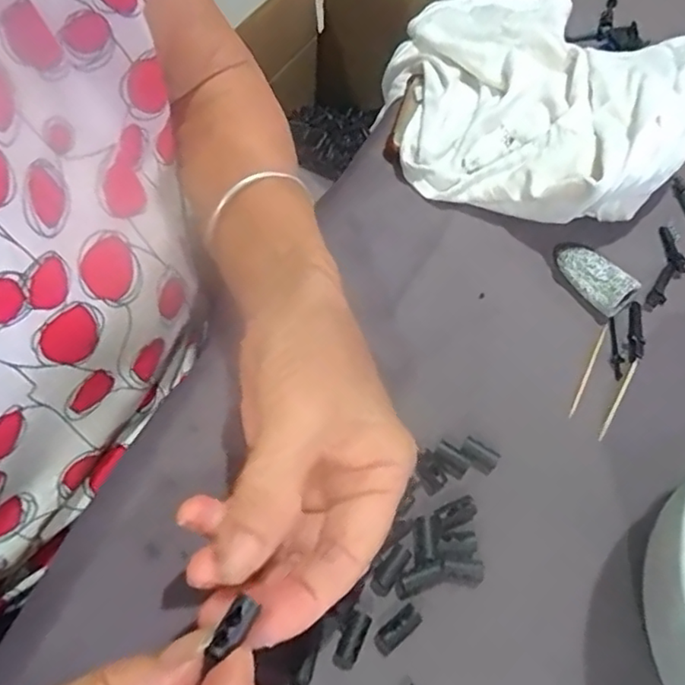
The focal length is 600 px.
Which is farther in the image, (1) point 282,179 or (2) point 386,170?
(2) point 386,170

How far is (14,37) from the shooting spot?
20.1 cm

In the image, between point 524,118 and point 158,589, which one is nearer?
point 158,589

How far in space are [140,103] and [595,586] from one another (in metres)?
0.302

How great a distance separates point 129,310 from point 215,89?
0.126 metres

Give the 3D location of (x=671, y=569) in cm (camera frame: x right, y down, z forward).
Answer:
(14.7, 10.0, 26.7)

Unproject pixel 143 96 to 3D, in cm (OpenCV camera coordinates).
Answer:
(-9.1, -11.4, 27.5)

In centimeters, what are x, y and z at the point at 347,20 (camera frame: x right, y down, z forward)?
(0.7, -48.9, 87.1)

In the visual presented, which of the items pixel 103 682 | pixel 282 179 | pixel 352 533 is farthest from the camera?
pixel 282 179

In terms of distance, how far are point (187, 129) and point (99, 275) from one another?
104 millimetres

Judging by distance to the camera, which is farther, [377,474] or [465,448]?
[465,448]

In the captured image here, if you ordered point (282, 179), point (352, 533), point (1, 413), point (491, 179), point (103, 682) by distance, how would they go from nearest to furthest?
1. point (103, 682)
2. point (352, 533)
3. point (1, 413)
4. point (282, 179)
5. point (491, 179)

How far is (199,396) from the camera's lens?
312mm

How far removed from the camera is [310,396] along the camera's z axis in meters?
0.221

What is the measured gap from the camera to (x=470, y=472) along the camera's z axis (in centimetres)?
29.4

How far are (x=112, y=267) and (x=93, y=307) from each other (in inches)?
0.74

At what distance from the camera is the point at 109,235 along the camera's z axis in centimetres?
26.2

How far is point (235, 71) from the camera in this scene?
0.321 m

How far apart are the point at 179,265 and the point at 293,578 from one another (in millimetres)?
166

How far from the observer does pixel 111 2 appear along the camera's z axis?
0.753 ft

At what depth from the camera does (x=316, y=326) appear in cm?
23.4

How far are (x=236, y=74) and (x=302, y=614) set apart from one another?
265 millimetres

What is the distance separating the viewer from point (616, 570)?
0.276m
